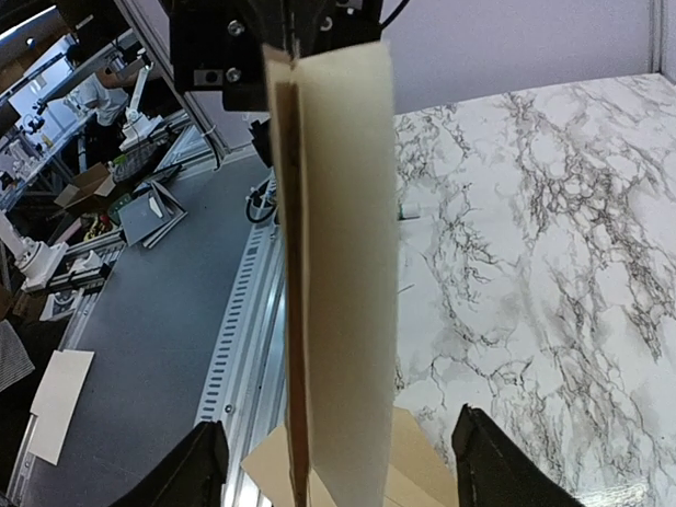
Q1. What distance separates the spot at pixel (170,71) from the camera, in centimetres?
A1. 68.8 centimetres

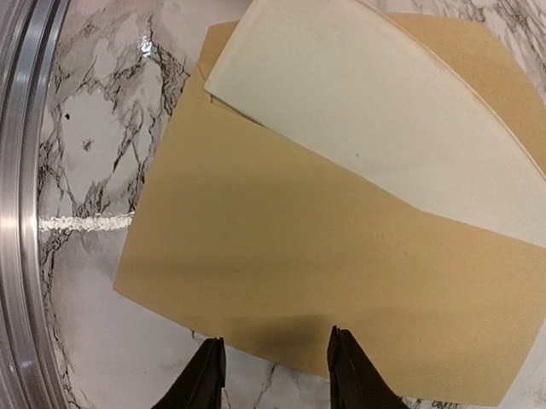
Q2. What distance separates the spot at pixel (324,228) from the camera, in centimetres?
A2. 11.0 centimetres

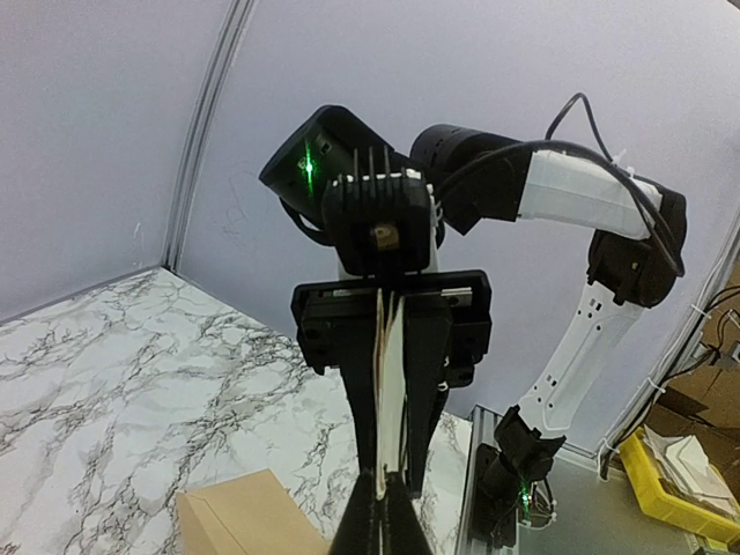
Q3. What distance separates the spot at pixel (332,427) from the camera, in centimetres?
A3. 53.1 centimetres

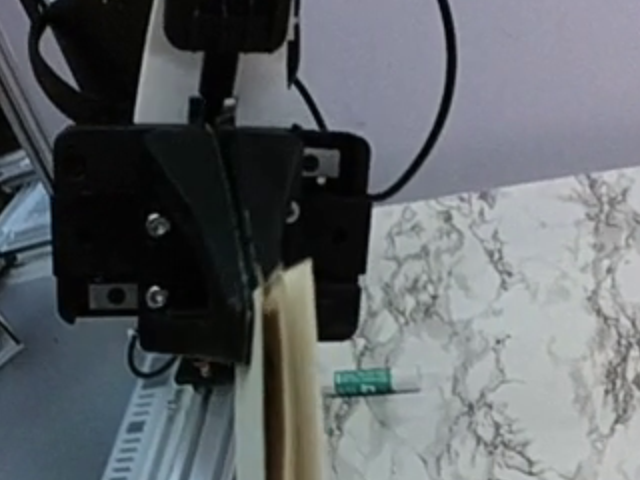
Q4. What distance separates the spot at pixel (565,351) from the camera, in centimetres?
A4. 53.8 centimetres

